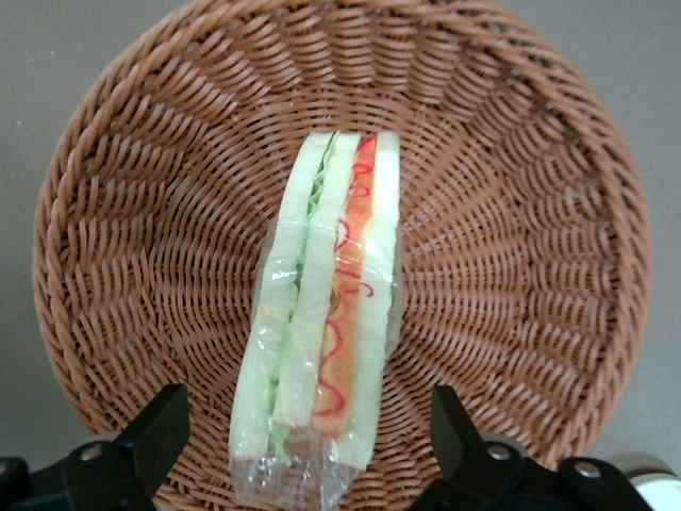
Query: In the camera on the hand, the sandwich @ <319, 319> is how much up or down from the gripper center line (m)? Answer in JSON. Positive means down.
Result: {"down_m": -0.034}
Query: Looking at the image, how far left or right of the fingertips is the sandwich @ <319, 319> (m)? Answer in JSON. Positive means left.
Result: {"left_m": -0.004}
